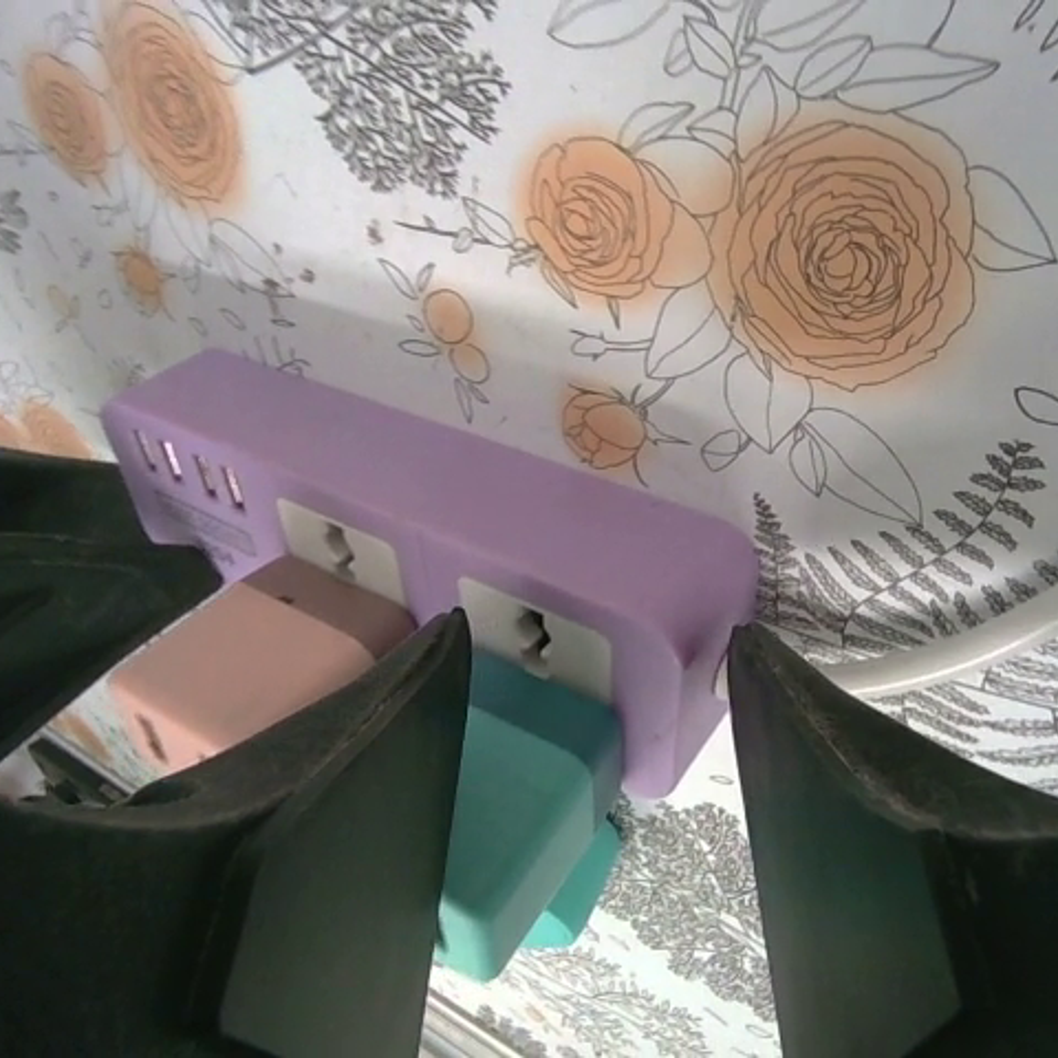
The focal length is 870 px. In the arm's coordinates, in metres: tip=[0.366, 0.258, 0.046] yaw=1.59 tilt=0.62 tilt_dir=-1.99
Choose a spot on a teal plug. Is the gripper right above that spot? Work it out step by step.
Teal plug: at (543, 750)
Spot straight below the gripper: (598, 636)
Offset right in the image ≈ -0.003 m
Offset up in the image ≈ -0.019 m
Image right, in the arm's axes = (cos(yaw), sin(yaw)) = (cos(1.59), sin(1.59)) = (-0.019, 1.000)
Image up, in the arm's axes = (-sin(yaw), cos(yaw)) = (-1.000, -0.019)
Move = offset right × image right + offset up × image up = -0.003 × (-0.019, 1.000) + (-0.019) × (-1.000, -0.019) = (0.019, -0.003) m
Goal = tip + move = (0.366, 0.258) + (0.019, -0.003) = (0.385, 0.255) m
Distance to move = √(0.019² + (-0.003)²) = 0.019 m
Lined up (within 0.02 m)? 0.019 < 0.02, so yes
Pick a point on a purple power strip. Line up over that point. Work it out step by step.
Purple power strip: at (655, 574)
Spot straight below the gripper: (598, 636)
Offset right in the image ≈ 0.005 m
Offset up in the image ≈ 0.008 m
Image right, in the arm's axes = (cos(yaw), sin(yaw)) = (cos(1.59), sin(1.59)) = (-0.019, 1.000)
Image up, in the arm's axes = (-sin(yaw), cos(yaw)) = (-1.000, -0.019)
Move = offset right × image right + offset up × image up = 0.005 × (-0.019, 1.000) + 0.008 × (-1.000, -0.019) = (-0.008, 0.005) m
Goal = tip + move = (0.366, 0.258) + (-0.008, 0.005) = (0.358, 0.263) m
Distance to move = √((-0.008)² + 0.005²) = 0.009 m
Already lined up (within 0.02 m)? 0.009 < 0.02, so yes
